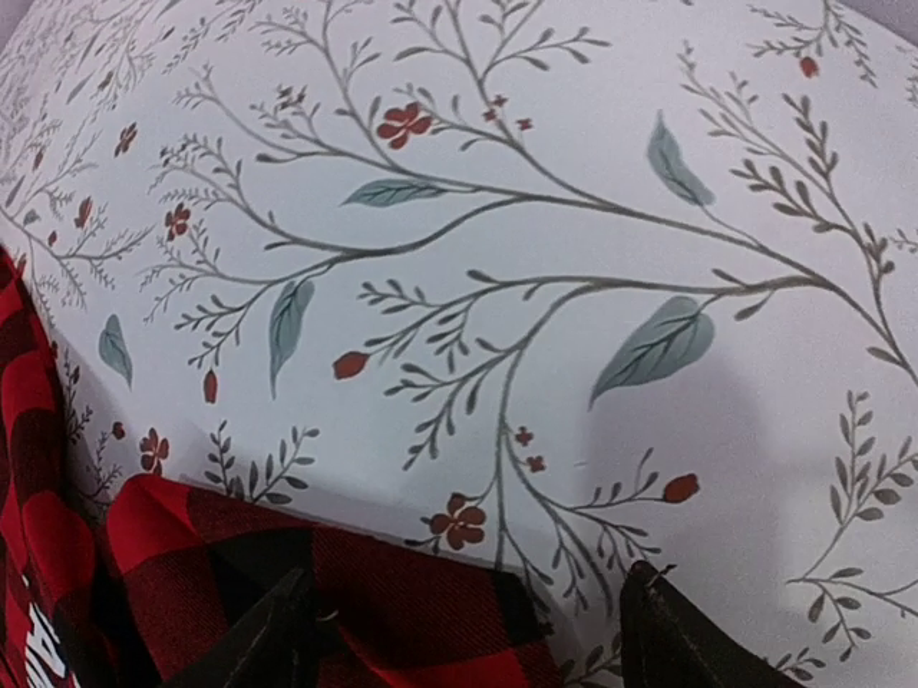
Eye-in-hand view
(1) Do we move right or left to line up with the cloth seen at (125, 602)?
Solution: left
